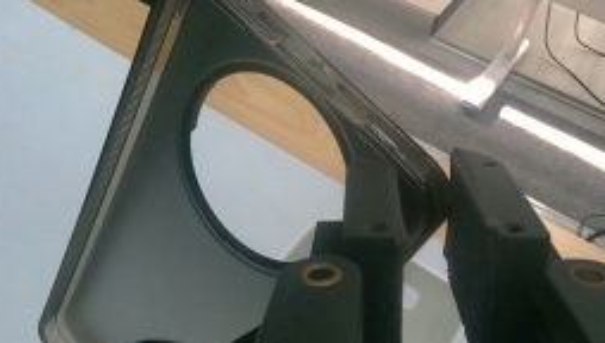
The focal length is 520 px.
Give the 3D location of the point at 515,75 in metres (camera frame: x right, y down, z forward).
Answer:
(0.711, -0.322, 1.646)

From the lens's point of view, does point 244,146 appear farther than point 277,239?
Yes

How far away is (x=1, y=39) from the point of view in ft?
1.72

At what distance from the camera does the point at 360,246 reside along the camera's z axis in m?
0.08

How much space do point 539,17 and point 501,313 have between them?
2.13m

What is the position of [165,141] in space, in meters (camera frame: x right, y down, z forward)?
(-0.037, -0.008, 0.147)

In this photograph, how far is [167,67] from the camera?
0.433 feet

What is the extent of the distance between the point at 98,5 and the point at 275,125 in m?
0.27

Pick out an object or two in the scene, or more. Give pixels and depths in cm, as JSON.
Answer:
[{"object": "case", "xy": [148, 251], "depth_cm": 16.3}]

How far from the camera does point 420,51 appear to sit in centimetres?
169.0

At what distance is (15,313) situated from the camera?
13.63 inches

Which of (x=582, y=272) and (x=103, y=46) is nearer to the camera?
(x=582, y=272)

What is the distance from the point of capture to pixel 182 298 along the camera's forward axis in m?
0.16

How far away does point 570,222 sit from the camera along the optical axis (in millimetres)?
1243

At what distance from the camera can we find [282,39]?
105 millimetres

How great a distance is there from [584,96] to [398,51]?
638 mm

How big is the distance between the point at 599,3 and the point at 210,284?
1660mm
